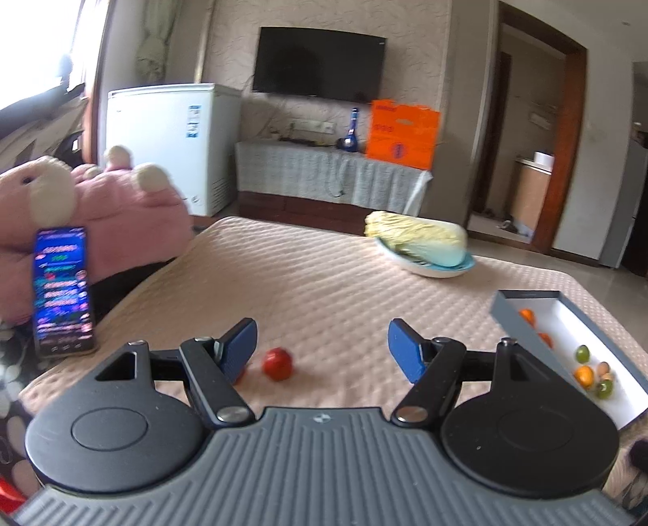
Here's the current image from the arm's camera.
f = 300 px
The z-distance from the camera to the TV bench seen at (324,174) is 1837 mm.
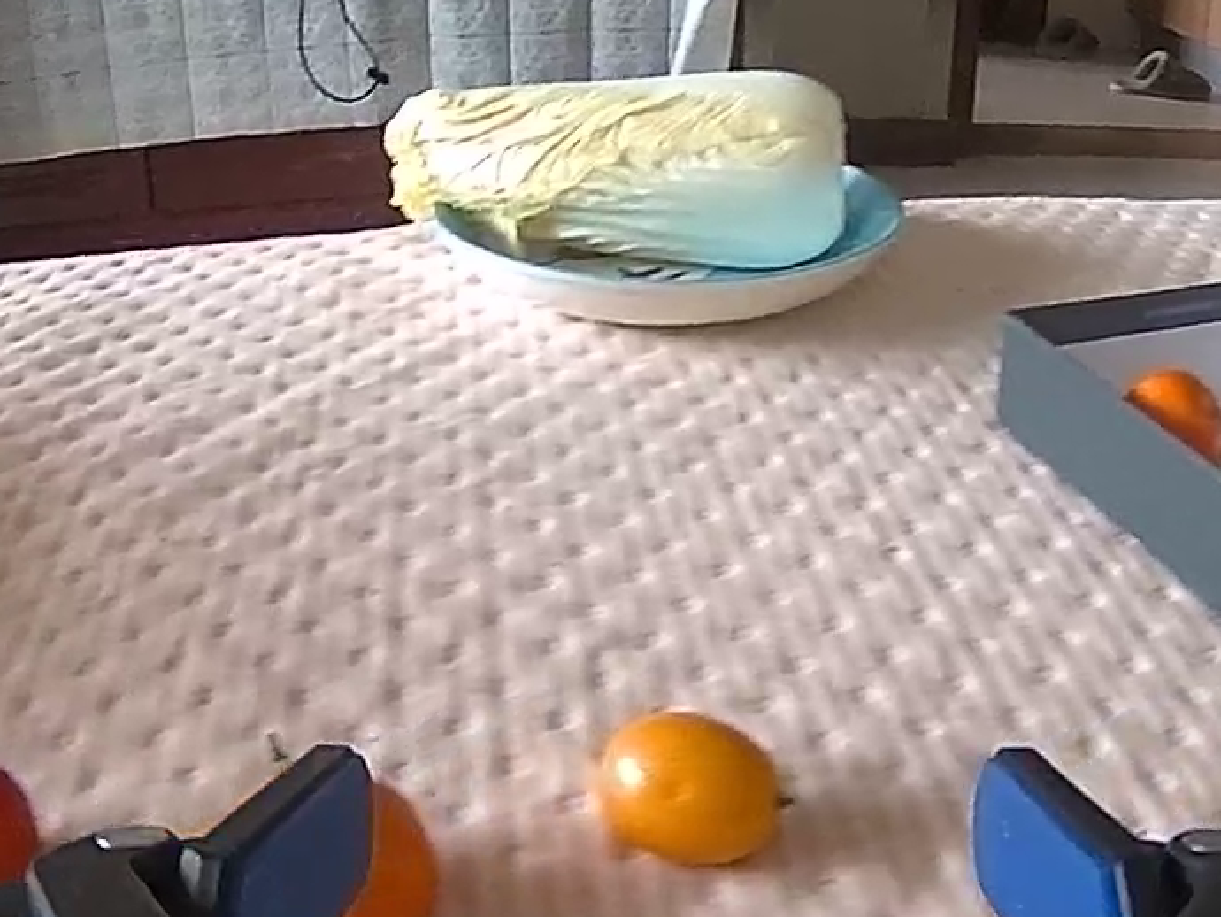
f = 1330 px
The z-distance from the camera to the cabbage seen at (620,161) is 535 mm.
